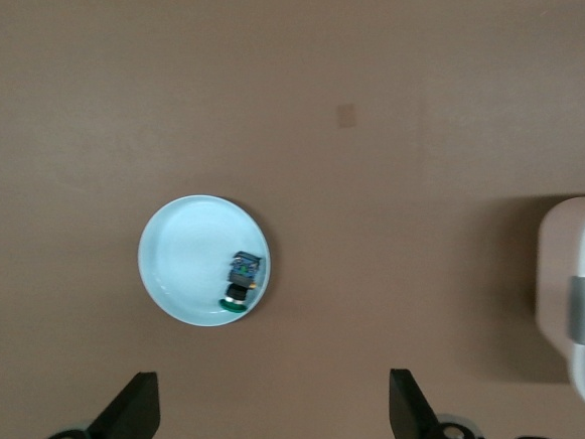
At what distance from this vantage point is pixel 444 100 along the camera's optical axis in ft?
1.622

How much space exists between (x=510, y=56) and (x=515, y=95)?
47 millimetres

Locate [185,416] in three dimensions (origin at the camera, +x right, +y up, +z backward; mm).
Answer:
(-163, -300, -587)

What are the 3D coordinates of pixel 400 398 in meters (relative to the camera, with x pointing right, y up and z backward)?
(0.036, -0.060, -0.127)

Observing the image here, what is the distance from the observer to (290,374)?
559mm

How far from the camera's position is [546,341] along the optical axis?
1.668 feet

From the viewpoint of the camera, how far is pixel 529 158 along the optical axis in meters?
0.489

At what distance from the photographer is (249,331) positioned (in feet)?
1.837

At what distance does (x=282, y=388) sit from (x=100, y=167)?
0.412m

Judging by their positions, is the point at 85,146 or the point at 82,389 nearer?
the point at 85,146

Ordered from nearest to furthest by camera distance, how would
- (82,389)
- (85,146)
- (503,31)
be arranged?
(503,31) → (85,146) → (82,389)

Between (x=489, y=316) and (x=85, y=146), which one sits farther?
(x=85, y=146)

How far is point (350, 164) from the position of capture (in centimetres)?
51.8

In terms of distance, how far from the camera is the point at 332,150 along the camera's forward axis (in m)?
0.519

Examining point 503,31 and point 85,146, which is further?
point 85,146

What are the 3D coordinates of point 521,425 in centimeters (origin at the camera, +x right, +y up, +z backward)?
(31.8, -28.7, -52.4)

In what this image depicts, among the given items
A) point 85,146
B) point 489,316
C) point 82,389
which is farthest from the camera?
point 82,389

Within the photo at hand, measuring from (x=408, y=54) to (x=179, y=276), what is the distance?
0.428m

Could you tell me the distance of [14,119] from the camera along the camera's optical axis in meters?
0.571

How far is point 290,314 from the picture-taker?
54.9 centimetres

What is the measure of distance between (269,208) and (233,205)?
0.050 m

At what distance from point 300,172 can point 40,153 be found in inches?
14.95

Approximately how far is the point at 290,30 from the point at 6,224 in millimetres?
502
